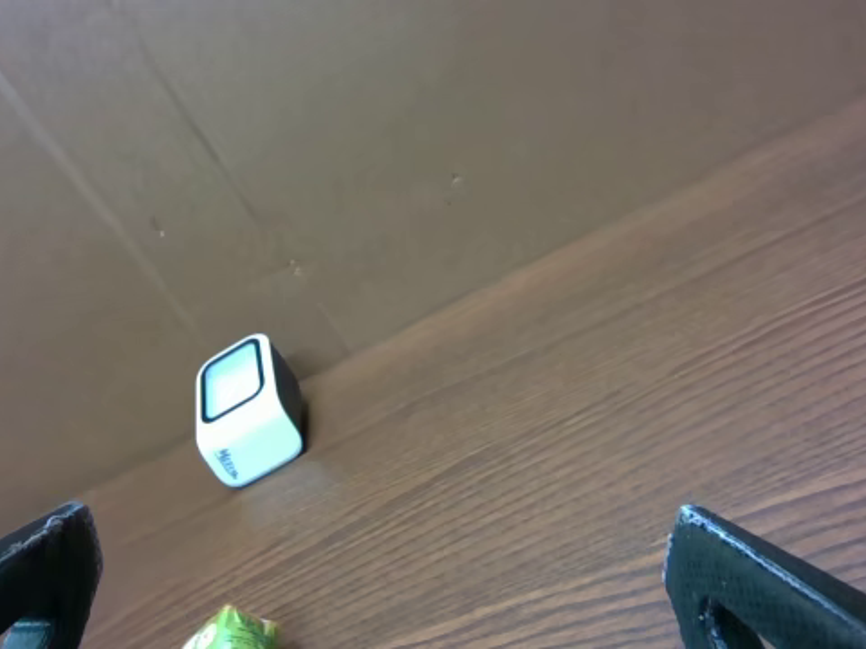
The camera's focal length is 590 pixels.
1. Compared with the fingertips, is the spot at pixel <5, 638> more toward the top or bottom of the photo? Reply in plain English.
The spot at pixel <5, 638> is closer to the bottom edge than the fingertips.
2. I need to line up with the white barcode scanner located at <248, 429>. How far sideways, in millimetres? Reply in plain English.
The left/right gap between the gripper fingers and the white barcode scanner located at <248, 429> measures 121 millimetres to the left.
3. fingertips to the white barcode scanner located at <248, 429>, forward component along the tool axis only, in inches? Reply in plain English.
Looking down the gripper's axis, the fingertips are behind the white barcode scanner located at <248, 429> by 14.3 inches.
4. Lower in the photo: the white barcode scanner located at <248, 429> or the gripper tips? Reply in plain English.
The gripper tips are lower in the photo.
